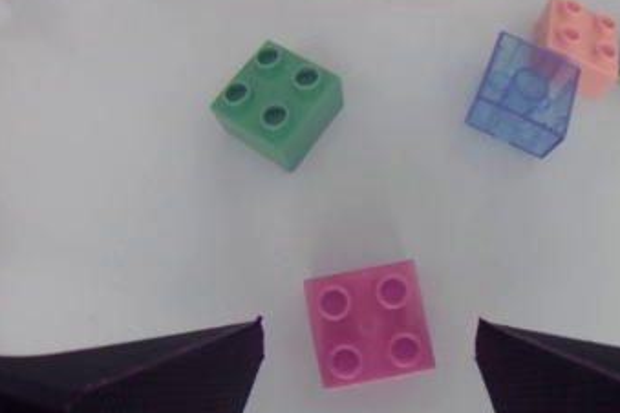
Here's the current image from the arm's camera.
Q1. How wide is the glossy square pink brick @ (364,306), so I know how far to open the claw?
(A) 14 millimeters
(B) 68 millimeters
(C) 31 millimeters
A1. C

